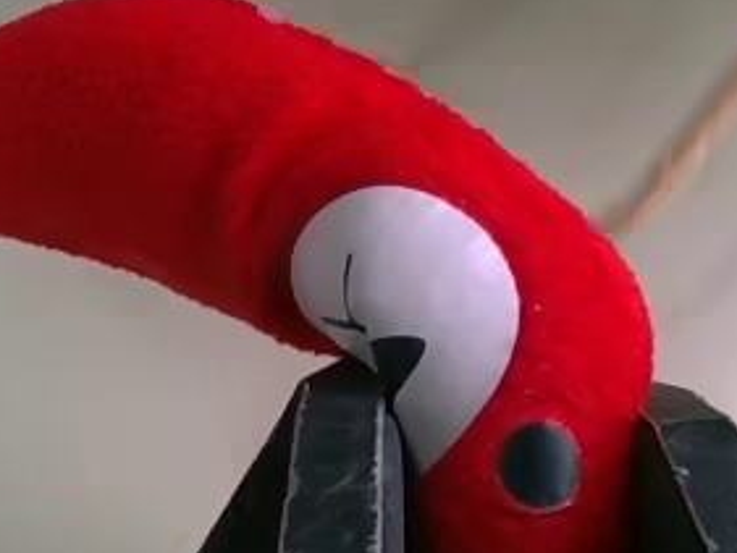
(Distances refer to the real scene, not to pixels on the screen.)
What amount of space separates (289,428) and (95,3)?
0.041 metres

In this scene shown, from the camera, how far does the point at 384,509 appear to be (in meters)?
0.066

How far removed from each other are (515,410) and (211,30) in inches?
1.55

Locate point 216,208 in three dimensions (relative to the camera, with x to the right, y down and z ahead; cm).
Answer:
(-1.2, -0.5, 8.1)

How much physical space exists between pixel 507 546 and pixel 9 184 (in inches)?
2.01

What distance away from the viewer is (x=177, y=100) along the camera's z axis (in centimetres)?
8.2

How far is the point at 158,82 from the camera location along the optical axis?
8.3cm

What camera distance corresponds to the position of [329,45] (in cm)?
8.5

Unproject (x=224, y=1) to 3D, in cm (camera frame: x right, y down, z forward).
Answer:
(-1.2, -2.3, 8.8)

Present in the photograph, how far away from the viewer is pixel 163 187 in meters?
0.083

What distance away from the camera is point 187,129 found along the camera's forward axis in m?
0.082

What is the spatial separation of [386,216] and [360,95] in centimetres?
1.1

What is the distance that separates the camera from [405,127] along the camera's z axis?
79 mm

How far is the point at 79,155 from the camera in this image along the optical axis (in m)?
0.085

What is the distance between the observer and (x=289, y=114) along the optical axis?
0.080 m

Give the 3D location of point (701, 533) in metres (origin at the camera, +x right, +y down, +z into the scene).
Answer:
(0.021, 0.016, 0.064)

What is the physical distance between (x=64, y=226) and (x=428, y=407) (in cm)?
3.6
